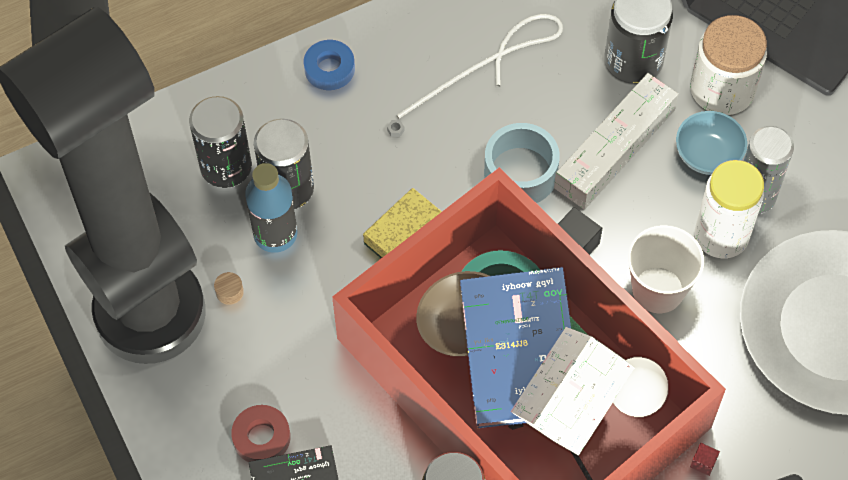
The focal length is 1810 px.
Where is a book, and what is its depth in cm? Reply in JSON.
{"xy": [510, 336], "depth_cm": 208.4}
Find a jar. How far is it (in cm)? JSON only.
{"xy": [638, 38], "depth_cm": 226.8}
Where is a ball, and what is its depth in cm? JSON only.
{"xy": [642, 389], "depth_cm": 201.8}
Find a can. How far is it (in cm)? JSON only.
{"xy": [287, 156], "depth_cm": 217.7}
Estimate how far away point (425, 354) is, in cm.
218.8
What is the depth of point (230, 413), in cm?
215.8
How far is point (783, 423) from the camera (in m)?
2.147
